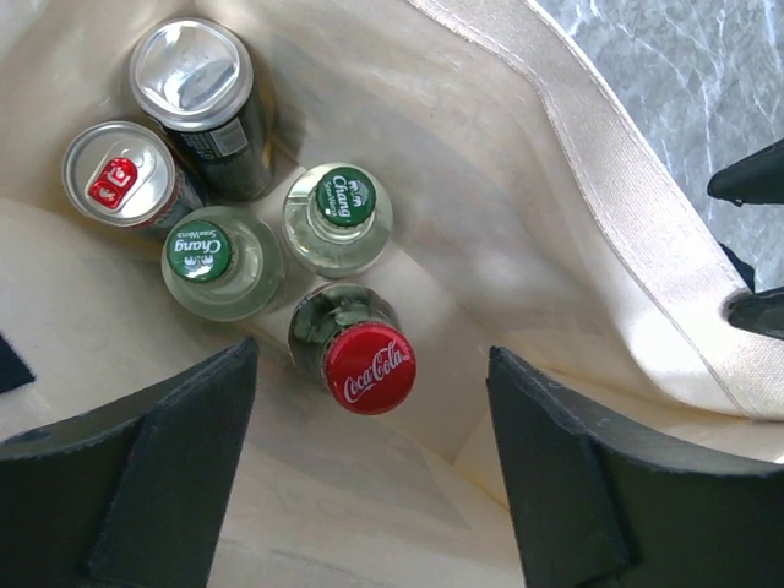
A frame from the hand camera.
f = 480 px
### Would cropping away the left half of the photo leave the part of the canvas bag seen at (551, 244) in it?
yes

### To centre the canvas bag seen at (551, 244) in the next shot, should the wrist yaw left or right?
right

